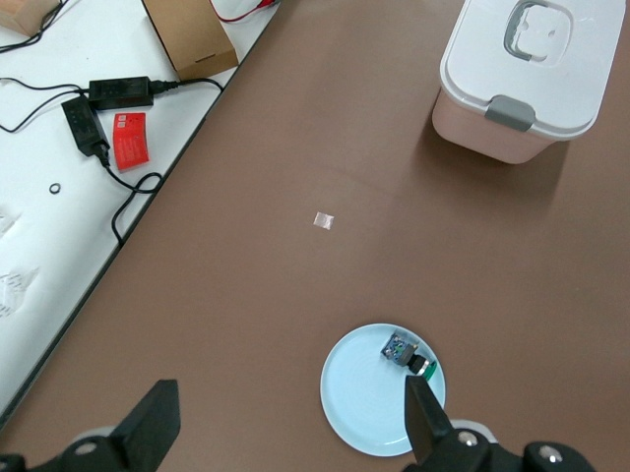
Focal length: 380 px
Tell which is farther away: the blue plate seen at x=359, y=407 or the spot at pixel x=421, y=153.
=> spot at pixel x=421, y=153
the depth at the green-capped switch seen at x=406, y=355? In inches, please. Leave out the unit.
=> 21.9
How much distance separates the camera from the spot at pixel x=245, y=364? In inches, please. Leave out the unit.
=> 22.8
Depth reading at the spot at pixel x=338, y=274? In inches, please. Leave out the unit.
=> 24.4
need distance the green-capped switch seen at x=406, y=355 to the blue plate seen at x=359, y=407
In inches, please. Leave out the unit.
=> 4.1
